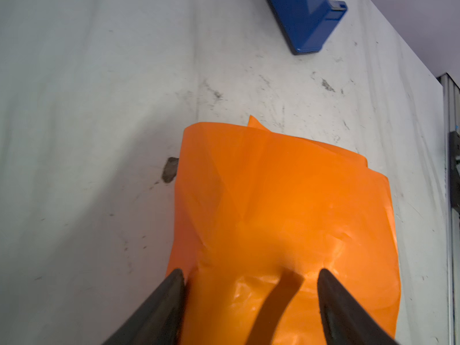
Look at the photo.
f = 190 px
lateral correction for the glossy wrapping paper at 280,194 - right
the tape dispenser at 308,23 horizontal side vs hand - right
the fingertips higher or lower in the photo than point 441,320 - higher
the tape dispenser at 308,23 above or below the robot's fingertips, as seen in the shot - above
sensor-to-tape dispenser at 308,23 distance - 257 mm
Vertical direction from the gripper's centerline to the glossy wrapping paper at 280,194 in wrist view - up
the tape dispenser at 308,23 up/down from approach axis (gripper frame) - 136 mm up
